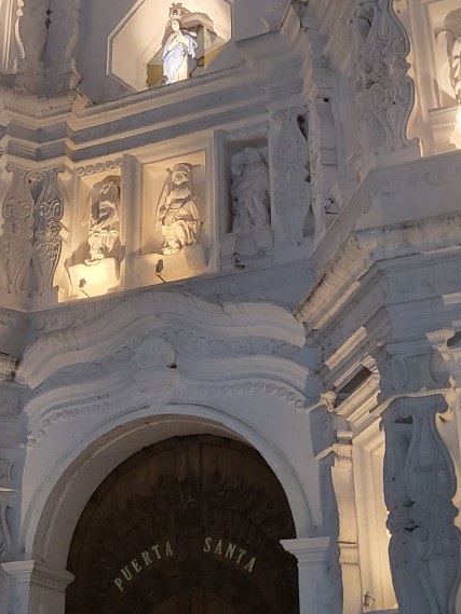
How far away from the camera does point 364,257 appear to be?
787 cm

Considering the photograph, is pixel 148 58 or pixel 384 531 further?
pixel 148 58

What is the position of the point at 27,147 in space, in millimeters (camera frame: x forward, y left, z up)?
(11302, 2201, 1735)

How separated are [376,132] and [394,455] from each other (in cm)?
264

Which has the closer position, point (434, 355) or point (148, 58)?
point (434, 355)

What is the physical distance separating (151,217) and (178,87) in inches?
54.2

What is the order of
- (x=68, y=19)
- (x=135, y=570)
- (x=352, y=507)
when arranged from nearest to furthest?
1. (x=352, y=507)
2. (x=135, y=570)
3. (x=68, y=19)

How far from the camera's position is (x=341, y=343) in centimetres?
848

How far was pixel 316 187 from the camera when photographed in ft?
31.5

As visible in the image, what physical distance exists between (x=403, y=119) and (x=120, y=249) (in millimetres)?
3615

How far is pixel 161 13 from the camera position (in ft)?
40.1

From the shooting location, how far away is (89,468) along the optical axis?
10162 millimetres

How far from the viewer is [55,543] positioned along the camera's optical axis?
1001 cm

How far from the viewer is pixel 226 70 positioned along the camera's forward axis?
10775mm

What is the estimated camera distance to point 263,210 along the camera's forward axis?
10264 mm

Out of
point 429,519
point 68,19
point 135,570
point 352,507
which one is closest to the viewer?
point 429,519

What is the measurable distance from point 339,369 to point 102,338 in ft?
7.90

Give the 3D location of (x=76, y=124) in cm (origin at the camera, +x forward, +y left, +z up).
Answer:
(1145, 169, 200)

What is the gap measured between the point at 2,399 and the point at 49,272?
1.48 meters

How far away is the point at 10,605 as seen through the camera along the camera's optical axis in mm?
9518

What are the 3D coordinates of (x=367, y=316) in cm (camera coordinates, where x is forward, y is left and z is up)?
(796, -100, -7)

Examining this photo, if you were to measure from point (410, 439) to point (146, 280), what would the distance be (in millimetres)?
4033
